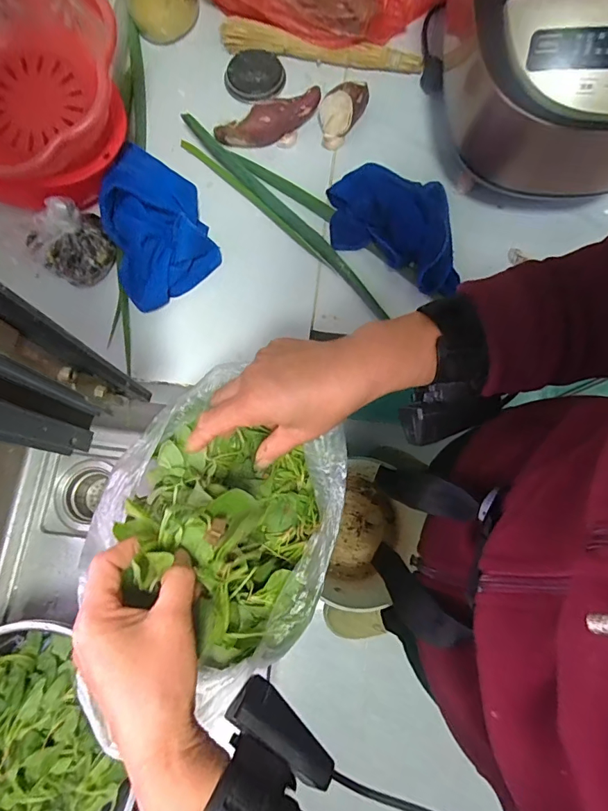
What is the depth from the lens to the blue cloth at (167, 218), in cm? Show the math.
Edge pixels: (124, 146), (181, 295)
True size across the view ≈ 19.2 cm
Apparent size = sqrt((181 - 124)^2 + (295 - 146)^2) = 160 px
Focal length ≈ 440 px
Depth = focal length * true size / apparent size = 440 * 19.2 / 160 = 52.8 cm
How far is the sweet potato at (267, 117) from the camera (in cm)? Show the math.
Edge pixels: (213, 134), (319, 102)
True size across the view ≈ 14.5 cm
Apparent size = sqrt((319 - 213)^2 + (134 - 102)^2) = 111 px
Depth = focal length * true size / apparent size = 440 * 14.5 / 111 = 57.5 cm
